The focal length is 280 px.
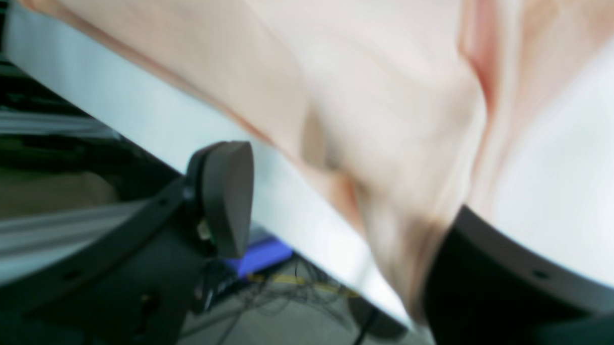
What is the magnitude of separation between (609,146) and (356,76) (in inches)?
4.46

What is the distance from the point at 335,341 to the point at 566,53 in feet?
3.830

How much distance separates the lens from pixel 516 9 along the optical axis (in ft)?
0.366

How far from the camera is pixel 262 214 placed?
0.217 m

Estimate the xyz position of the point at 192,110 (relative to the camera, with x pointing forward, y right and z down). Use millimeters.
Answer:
(253, -104, -57)

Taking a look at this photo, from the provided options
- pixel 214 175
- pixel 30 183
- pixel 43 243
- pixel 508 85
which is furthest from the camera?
pixel 30 183

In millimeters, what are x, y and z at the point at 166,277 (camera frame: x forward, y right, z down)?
(72, -37, 27)

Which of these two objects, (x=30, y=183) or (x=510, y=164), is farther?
(x=30, y=183)

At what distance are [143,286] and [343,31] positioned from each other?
0.144 metres

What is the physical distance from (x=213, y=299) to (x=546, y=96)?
2.646 ft

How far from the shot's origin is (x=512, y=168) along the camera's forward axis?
0.395ft

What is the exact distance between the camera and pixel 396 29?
0.136 meters

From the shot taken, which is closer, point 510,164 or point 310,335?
point 510,164

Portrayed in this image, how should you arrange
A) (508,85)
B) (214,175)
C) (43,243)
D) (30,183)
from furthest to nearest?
(30,183) > (43,243) > (508,85) > (214,175)

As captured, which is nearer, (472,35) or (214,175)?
(214,175)

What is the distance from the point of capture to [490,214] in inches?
4.90

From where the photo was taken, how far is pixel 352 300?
3.279 feet

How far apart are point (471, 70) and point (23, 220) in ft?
1.101

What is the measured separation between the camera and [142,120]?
0.295m

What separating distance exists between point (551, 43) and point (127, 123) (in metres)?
0.362

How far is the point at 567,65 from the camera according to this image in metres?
0.106

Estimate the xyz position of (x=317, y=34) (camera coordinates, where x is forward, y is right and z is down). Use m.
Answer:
(0.155, 0.006, -0.077)

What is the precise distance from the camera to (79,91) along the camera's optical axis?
1.207 feet
